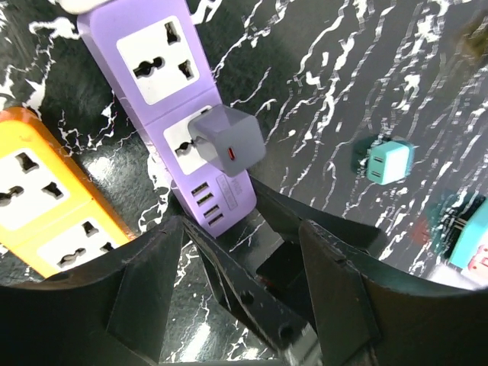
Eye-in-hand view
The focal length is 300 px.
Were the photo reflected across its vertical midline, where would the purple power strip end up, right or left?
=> right
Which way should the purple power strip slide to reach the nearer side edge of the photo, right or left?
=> left
